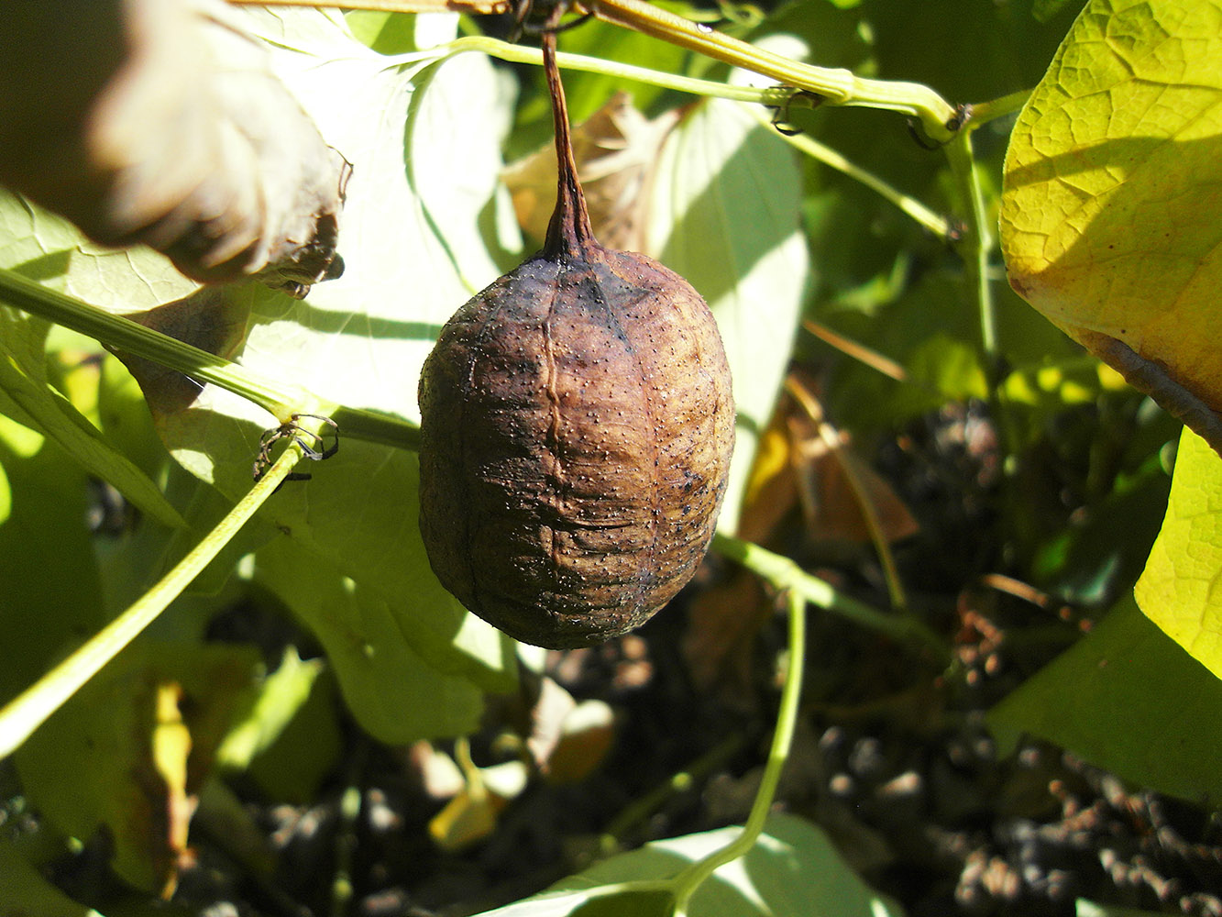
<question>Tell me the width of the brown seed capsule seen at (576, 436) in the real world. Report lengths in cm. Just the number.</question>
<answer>3.4</answer>
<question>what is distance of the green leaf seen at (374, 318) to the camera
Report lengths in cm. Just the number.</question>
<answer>17.7</answer>
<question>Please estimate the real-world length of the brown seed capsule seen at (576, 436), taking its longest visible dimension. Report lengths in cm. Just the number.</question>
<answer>6.7</answer>
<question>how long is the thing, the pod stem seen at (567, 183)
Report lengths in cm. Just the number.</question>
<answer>2.9</answer>
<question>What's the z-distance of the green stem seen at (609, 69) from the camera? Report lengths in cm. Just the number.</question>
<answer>16.1</answer>
